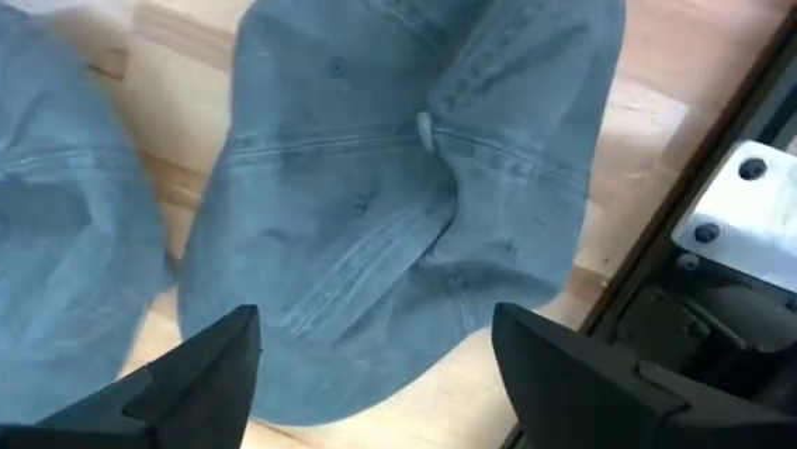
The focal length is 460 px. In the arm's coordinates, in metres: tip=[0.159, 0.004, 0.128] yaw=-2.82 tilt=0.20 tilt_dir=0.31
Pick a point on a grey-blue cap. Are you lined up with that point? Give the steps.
Grey-blue cap: pixel (392, 211)
Spot straight below the gripper: (415, 210)
Offset right in the image: about -0.010 m
Offset up in the image: about -0.003 m
Image right, in the arm's axes = (cos(yaw), sin(yaw)) = (cos(-2.82), sin(-2.82)) = (-0.949, -0.316)
Image up, in the arm's axes = (-sin(yaw), cos(yaw)) = (0.316, -0.949)
Move = offset right * image right + offset up * image up = -0.010 * (-0.949, -0.316) + (-0.003) * (0.316, -0.949) = (0.009, 0.006) m
Goal = tip + move = (0.159, 0.004) + (0.009, 0.006) = (0.168, 0.010) m
Distance to move = sqrt(0.009^2 + 0.006^2) = 0.011 m
Lined up (within 0.02 m)? 0.011 < 0.02, so yes
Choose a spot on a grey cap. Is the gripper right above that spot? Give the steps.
Grey cap: pixel (33, 275)
Spot straight below the gripper: (415, 210)
Offset right in the image: about -0.207 m
Offset up in the image: about -0.046 m
Image right, in the arm's axes = (cos(yaw), sin(yaw)) = (cos(-2.82), sin(-2.82)) = (-0.949, -0.316)
Image up, in the arm's axes = (-sin(yaw), cos(yaw)) = (0.316, -0.949)
Move = offset right * image right + offset up * image up = -0.207 * (-0.949, -0.316) + (-0.046) * (0.316, -0.949) = (0.182, 0.109) m
Goal = tip + move = (0.159, 0.004) + (0.182, 0.109) = (0.341, 0.113) m
Distance to move = sqrt(0.182^2 + 0.109^2) = 0.212 m
Lined up (within 0.02 m)? 0.212 >= 0.02, so no
